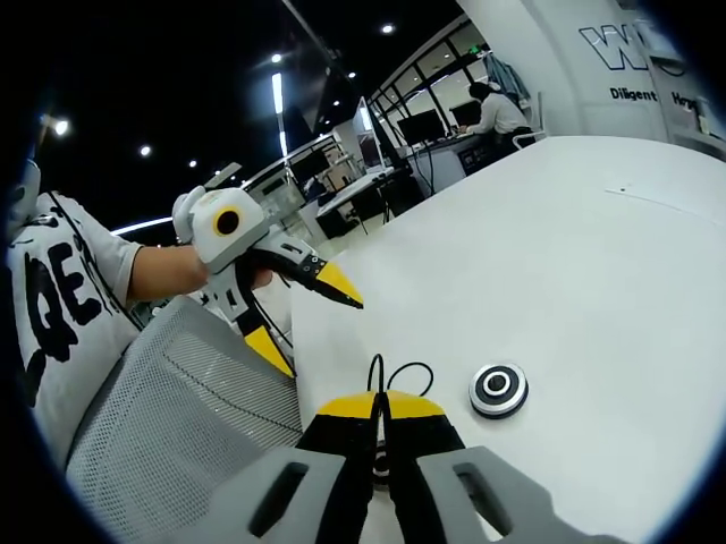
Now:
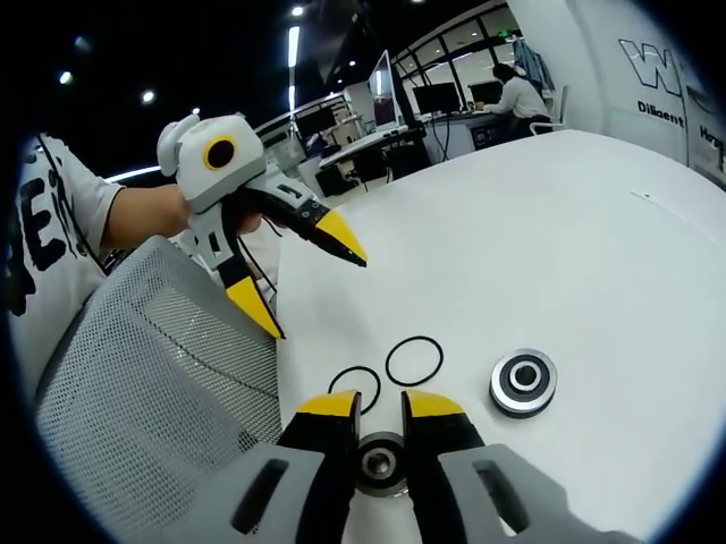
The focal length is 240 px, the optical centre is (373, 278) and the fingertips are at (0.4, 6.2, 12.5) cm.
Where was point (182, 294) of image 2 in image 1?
[207, 344]
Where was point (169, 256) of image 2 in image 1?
[193, 313]
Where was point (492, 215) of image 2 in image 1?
[474, 245]
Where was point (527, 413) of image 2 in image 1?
[502, 414]
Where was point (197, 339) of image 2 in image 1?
[224, 382]
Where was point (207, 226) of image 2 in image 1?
[223, 283]
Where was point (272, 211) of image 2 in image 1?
[279, 267]
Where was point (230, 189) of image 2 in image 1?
[240, 251]
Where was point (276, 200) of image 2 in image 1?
[280, 257]
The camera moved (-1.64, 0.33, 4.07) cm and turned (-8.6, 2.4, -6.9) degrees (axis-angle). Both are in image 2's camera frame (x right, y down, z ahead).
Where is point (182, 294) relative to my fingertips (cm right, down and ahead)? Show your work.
Same point in image 1: (207, 344)
Lens distortion: too large to triangulate
Depth ≈ 19.9 cm
Right of the camera ≈ -20.8 cm
Down from the camera ≈ 1.7 cm
Offset = (right, down, depth) − fingertips = (-20.8, 1.7, 19.9) − (0.4, 6.2, 12.5) = (-21.2, -4.5, 7.4) cm
If I closed now, would that point be between the fingertips? no
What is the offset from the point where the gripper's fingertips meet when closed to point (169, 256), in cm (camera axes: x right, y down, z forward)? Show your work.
Same point in image 1: (193, 313)
Lens distortion: too large to triangulate
Depth ≈ 19.8 cm
Right of the camera ≈ -23.1 cm
Down from the camera ≈ -2.5 cm
Offset = (right, down, depth) − fingertips = (-23.1, -2.5, 19.8) − (0.4, 6.2, 12.5) = (-23.5, -8.7, 7.3) cm
If I closed now, would that point be between the fingertips? no
